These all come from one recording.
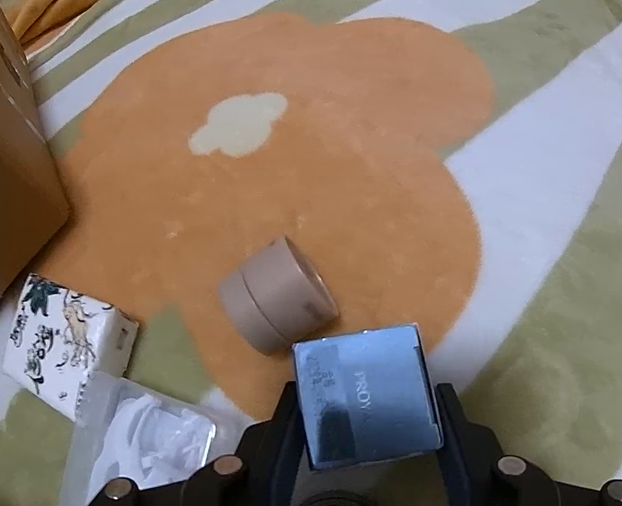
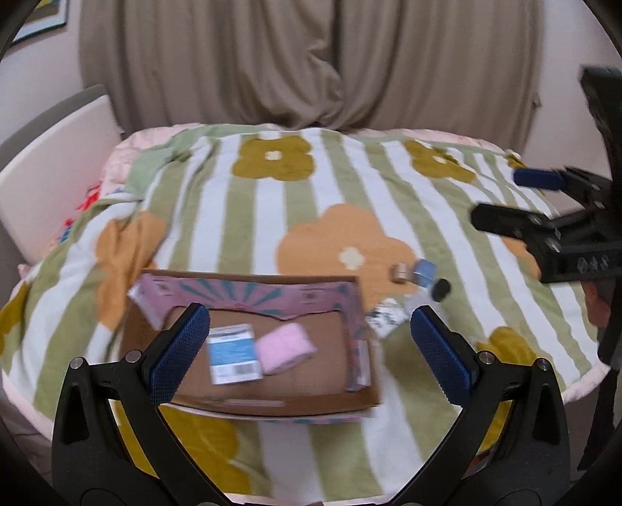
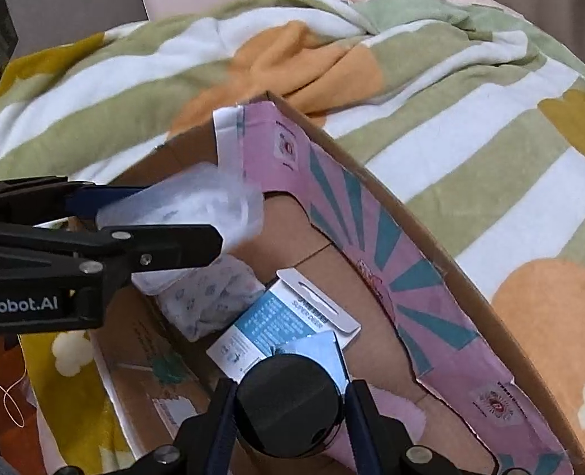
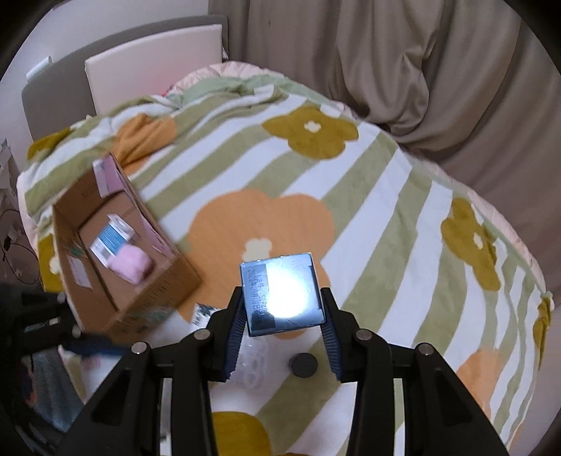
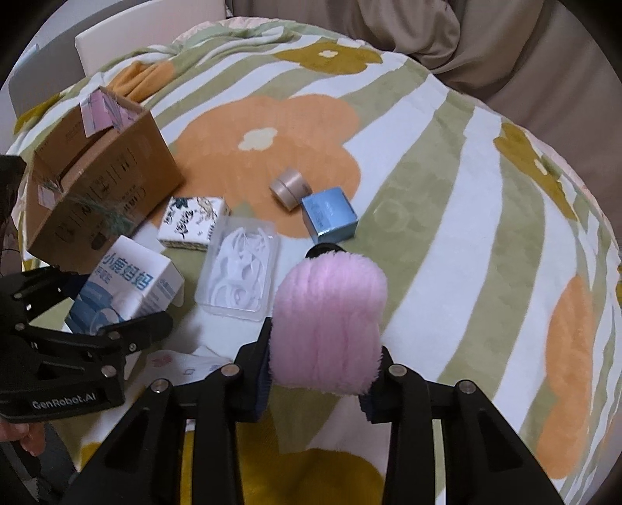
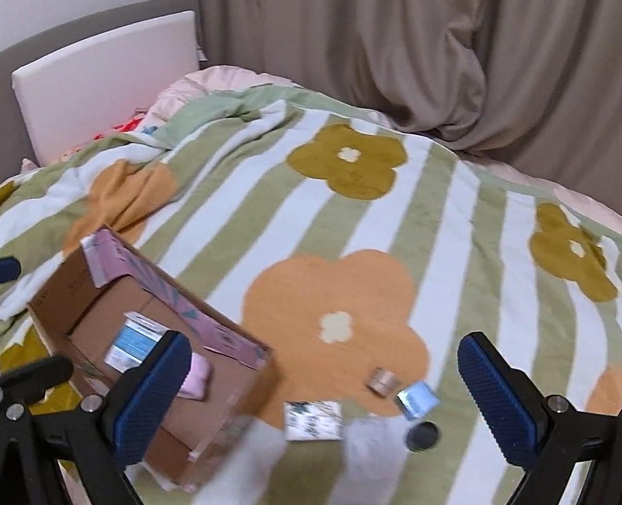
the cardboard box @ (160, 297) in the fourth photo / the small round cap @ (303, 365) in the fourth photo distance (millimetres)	199
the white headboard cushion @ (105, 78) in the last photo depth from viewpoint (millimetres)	699
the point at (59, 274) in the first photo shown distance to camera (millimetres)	159
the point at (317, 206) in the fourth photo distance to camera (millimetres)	398
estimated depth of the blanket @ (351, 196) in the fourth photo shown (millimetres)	426
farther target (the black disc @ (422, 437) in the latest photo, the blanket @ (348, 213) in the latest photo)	blanket
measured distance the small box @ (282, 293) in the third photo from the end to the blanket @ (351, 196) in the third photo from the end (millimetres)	375
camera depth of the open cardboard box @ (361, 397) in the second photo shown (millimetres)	232
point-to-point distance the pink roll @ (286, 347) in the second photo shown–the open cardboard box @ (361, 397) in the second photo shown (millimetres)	120
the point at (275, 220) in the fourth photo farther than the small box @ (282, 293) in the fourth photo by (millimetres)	274
